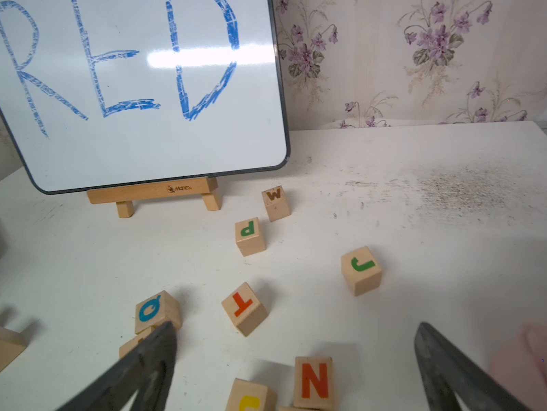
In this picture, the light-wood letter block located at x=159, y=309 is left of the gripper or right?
left

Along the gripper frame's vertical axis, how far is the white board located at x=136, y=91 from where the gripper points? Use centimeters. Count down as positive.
-7.6

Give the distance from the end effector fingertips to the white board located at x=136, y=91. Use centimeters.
34.7

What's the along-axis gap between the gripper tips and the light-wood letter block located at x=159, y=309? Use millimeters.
96

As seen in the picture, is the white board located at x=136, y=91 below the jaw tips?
no

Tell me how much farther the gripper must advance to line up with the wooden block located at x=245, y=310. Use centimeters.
8.6

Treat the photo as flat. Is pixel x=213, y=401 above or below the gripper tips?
below

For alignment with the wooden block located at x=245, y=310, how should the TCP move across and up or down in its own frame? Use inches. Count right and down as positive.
(-1.8, 3.5)

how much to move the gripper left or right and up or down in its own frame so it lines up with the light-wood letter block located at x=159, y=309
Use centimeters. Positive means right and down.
(-13.5, 9.9)

